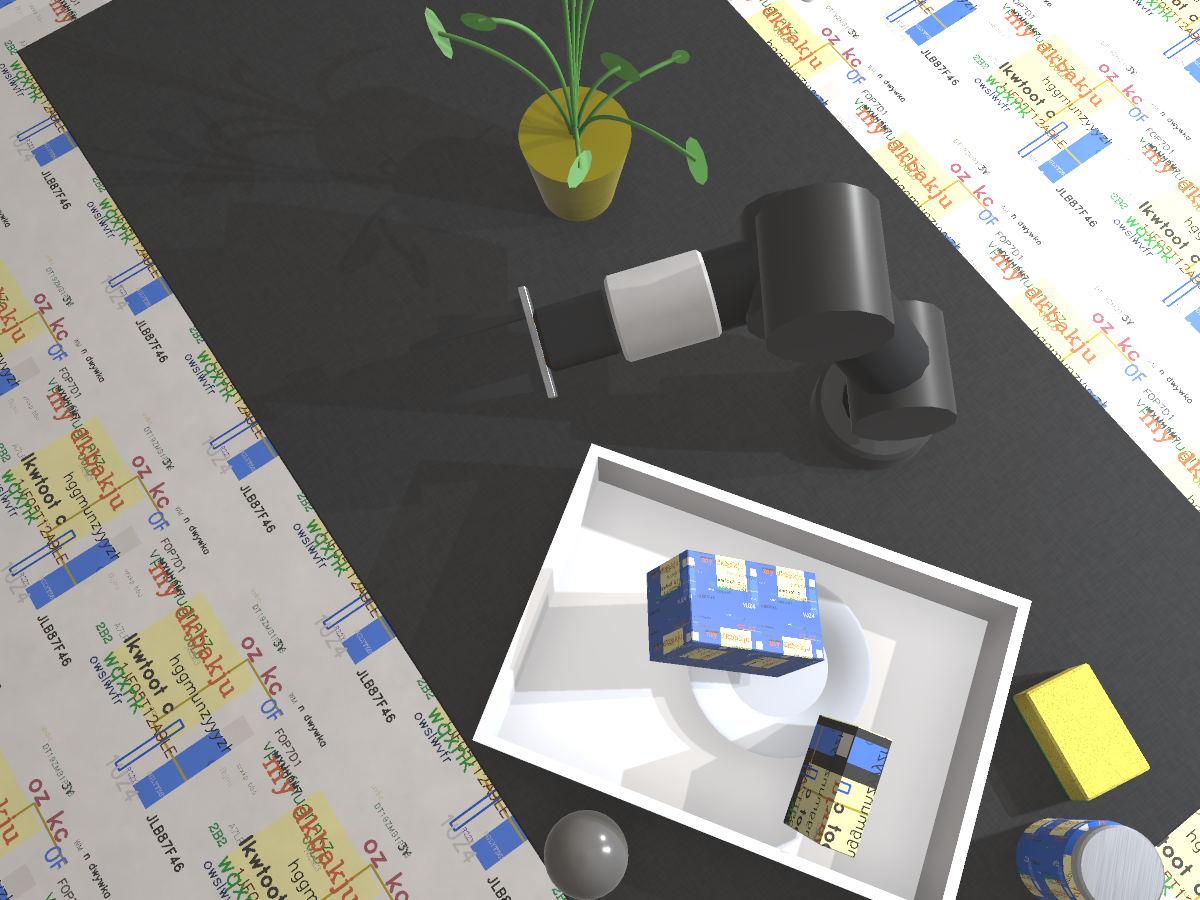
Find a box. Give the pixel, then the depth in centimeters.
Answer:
(837,784), 79.8 centimeters

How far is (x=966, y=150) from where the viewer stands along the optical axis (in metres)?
1.83

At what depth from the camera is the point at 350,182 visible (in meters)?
1.07

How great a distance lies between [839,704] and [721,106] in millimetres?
607

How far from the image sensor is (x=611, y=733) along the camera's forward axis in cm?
89.7

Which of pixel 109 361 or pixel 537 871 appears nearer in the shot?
pixel 537 871

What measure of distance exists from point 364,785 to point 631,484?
81.1cm

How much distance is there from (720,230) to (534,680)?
1.544ft

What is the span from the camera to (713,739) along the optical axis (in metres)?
0.90

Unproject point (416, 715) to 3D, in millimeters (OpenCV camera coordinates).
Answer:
(-266, 385, 1540)

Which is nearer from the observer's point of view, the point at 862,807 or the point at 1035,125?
the point at 862,807

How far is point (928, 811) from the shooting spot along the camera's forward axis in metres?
0.88

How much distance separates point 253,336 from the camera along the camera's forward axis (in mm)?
1017

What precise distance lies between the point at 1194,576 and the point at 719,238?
1.735 ft

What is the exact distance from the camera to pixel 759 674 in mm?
879

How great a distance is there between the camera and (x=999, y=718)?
2.718 feet

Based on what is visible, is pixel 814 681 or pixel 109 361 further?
pixel 109 361

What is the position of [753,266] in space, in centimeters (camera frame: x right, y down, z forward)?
(11.8, -14.1, 81.7)
